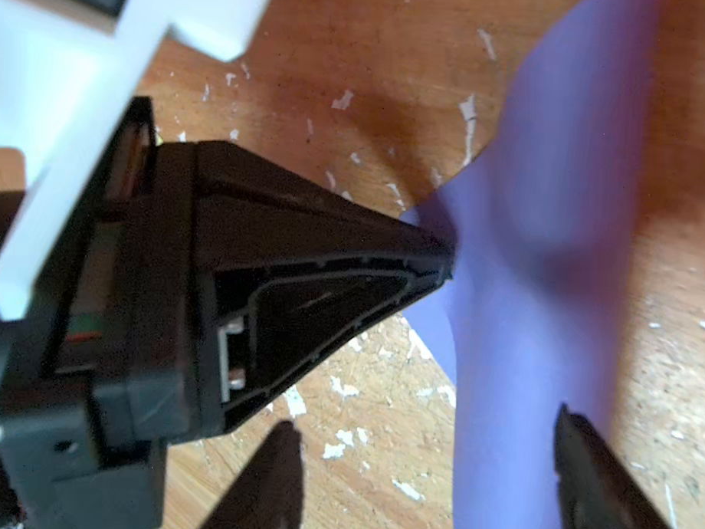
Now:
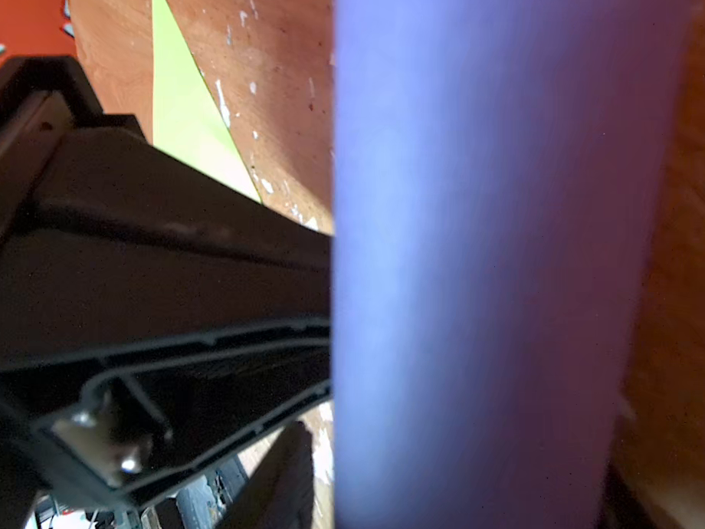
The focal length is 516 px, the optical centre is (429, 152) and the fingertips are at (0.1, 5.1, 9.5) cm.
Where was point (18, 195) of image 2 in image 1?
[188, 175]
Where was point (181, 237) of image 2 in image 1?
[294, 203]
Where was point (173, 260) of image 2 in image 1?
[298, 219]
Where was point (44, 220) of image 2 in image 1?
[213, 189]
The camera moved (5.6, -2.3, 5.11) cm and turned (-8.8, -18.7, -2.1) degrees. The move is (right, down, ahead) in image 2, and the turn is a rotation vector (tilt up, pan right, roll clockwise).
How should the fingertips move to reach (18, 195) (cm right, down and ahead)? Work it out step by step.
Match in image 1: (188, 175)
Lens distortion: small
With the camera's turn undone = (188, 175) rotated by (8.8, 18.7, 2.1) degrees = (372, 91)
Shift in x = 372 - 18 = 354 px
Pixels from centre = 372 - 429 = -57 px
Depth = (focal length * move right - pixels from centre * move ahead) / shift = (516 * 5.6 - (-57) * 5.11) / 354 = (2889.6 - (-291.27)) / 354 = 3180.87 / 354 = 9.0 cm
Right of the camera = (x - centre x) * depth / focal length = (18 - 429) * 9.0 / 516 = -7.2 cm
Down from the camera = (y - centre y) * depth / focal length = (195 - 152) * 9.0 / 516 = 0.8 cm
Offset = (right, down, depth) - fingertips = (-7.2, 0.8, 9.0) - (0.1, 5.1, 9.5) = (-7.3, -4.3, -0.5) cm
Would the fingertips close on that exact spot? no
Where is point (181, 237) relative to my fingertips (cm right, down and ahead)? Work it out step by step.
Match in image 1: (294, 203)
Lens distortion: small
With the camera's turn undone = (294, 203) rotated by (8.8, 18.7, 2.1) degrees = (466, 121)
Shift in x = 466 - 181 = 285 px
Pixels from centre = 466 - 429 = 37 px
Depth = (focal length * move right - pixels from centre * move ahead) / shift = (516 * 5.6 - 37 * 5.11) / 285 = (2889.6 - 189.07) / 285 = 2700.53 / 285 = 9.5 cm
Right of the camera = (x - centre x) * depth / focal length = (181 - 429) * 9.5 / 516 = -4.6 cm
Down from the camera = (y - centre y) * depth / focal length = (237 - 152) * 9.5 / 516 = 1.6 cm
Offset = (right, down, depth) - fingertips = (-4.6, 1.6, 9.5) - (0.1, 5.1, 9.5) = (-4.7, -3.5, 0.0) cm
Would the fingertips close on that exact spot? no
